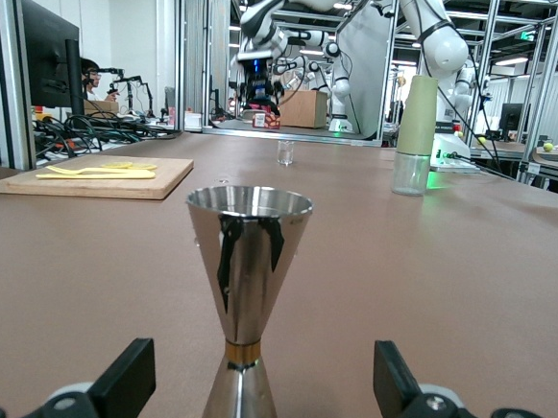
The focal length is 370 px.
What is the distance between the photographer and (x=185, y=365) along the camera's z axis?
0.719 ft

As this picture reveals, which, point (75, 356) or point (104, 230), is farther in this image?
point (104, 230)

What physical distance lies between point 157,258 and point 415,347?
0.245m

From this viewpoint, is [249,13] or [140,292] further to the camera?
[249,13]

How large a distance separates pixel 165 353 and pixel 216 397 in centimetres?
8.2

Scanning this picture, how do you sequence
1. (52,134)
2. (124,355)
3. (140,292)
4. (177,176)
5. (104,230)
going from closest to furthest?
1. (124,355)
2. (140,292)
3. (104,230)
4. (177,176)
5. (52,134)

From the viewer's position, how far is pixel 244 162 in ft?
3.398

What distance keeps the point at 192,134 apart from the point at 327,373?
171.0cm

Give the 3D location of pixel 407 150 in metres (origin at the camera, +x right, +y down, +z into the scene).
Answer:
(0.258, -0.117, 0.737)

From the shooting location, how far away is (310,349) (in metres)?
0.242

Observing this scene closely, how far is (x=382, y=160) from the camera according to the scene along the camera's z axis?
1.347 metres

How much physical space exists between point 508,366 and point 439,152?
1.031 meters

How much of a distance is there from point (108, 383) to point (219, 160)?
3.116ft

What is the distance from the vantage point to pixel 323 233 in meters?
0.476

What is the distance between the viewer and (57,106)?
4.282 ft

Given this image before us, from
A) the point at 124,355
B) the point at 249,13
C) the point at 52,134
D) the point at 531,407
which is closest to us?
the point at 124,355

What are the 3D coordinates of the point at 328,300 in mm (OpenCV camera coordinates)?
(41, 76, 307)

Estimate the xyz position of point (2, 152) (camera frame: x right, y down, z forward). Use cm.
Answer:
(-48.4, -9.8, 65.8)

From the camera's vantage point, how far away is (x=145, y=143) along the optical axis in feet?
4.281

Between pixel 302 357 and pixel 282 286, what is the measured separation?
0.098m

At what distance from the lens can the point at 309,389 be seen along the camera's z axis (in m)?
0.206

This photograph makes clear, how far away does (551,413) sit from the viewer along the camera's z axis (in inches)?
7.80
